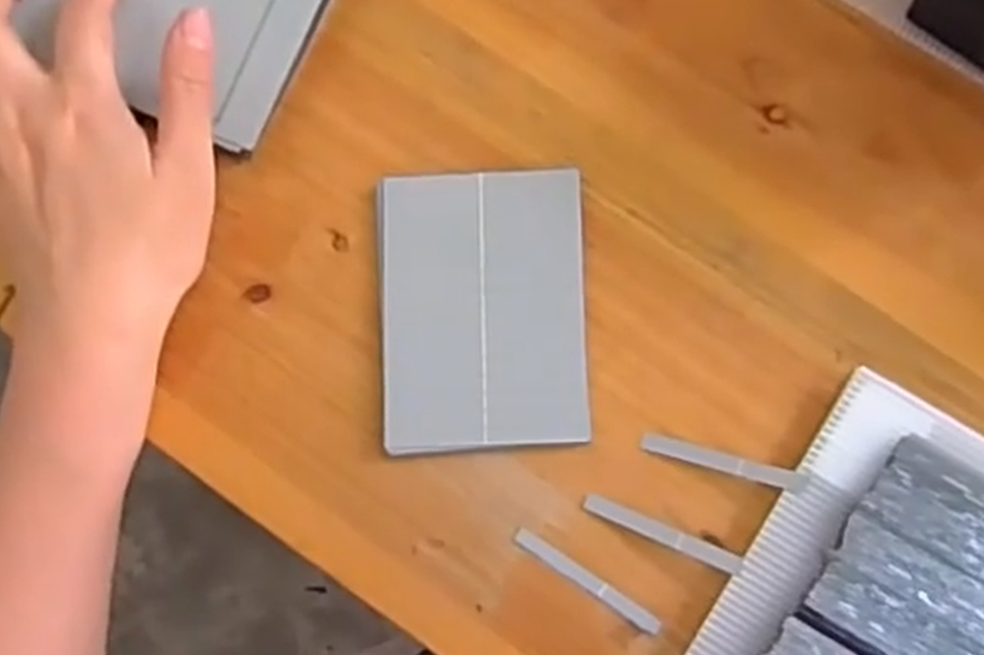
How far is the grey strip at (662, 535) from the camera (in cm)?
41.4
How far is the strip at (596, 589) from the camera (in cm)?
41.9
